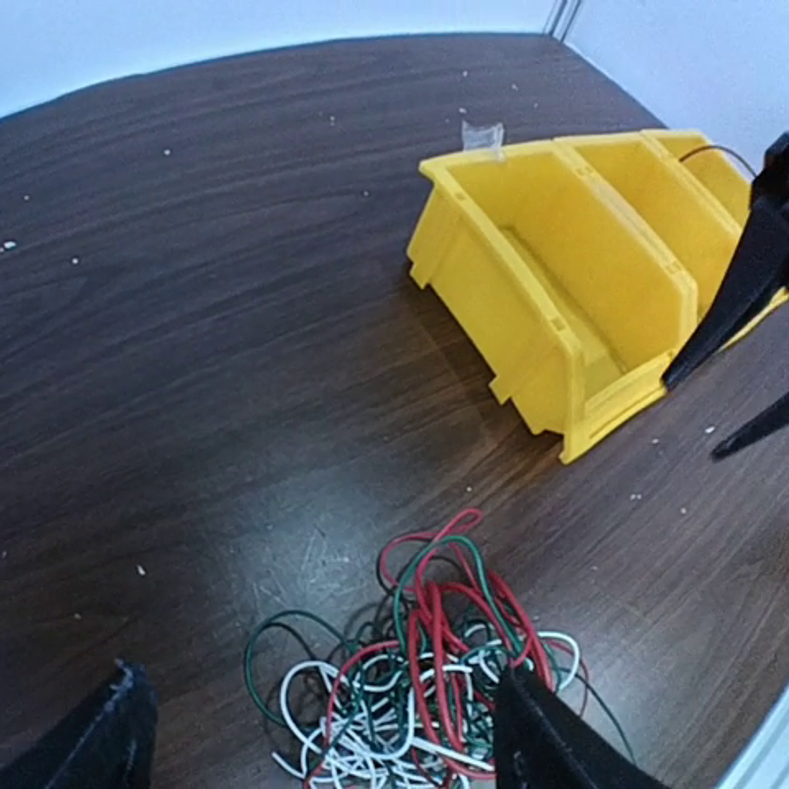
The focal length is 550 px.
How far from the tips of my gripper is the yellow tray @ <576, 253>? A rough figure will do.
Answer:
338 millimeters
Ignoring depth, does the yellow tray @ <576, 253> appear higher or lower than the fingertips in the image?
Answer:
higher
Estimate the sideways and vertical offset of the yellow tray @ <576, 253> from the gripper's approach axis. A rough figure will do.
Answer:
170 millimeters right, 45 millimeters up
